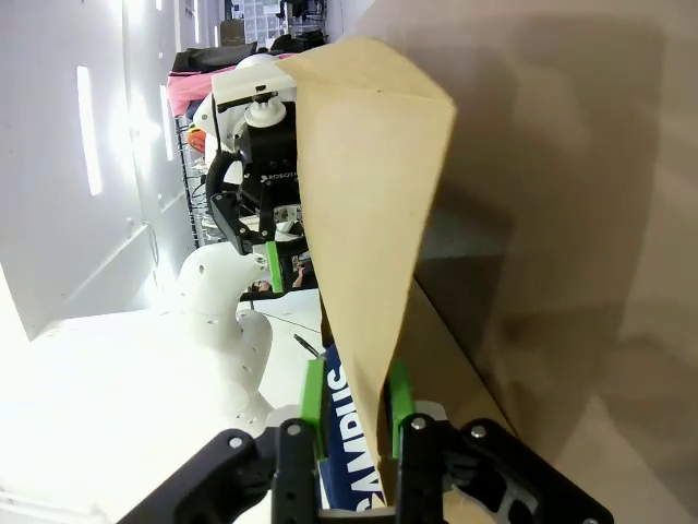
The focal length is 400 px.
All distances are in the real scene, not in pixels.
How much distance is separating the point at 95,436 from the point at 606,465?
2627mm

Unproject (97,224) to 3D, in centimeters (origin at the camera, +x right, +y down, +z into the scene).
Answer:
(-203.8, -37.5, 271.8)

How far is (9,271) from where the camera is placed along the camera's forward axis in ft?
5.155

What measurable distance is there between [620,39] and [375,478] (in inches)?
12.57

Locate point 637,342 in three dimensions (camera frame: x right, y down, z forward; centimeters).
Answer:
(10.0, 2.5, 11.0)

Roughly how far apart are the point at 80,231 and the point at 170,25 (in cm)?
390.2

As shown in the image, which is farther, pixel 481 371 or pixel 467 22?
pixel 481 371

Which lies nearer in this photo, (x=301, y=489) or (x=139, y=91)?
(x=301, y=489)

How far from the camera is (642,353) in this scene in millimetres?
108

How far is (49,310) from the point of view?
1.934 metres

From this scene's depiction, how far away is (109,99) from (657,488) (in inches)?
157.30

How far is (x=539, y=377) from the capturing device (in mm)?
178

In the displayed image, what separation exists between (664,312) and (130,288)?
3791 millimetres

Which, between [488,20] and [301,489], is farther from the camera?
[488,20]

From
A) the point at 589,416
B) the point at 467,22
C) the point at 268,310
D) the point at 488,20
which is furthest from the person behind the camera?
the point at 268,310

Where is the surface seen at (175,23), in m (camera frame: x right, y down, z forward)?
(-2.649, -3.738, 4.726)

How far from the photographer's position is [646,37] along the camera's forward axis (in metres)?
0.080

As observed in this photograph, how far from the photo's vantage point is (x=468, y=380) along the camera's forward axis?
23.8 centimetres

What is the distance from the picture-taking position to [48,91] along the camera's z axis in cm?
191.7

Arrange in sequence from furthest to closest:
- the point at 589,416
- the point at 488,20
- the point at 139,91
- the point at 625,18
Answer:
1. the point at 139,91
2. the point at 488,20
3. the point at 589,416
4. the point at 625,18

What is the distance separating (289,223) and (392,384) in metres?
0.255

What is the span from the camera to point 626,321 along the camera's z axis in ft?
0.379

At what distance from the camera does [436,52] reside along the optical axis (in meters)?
0.237
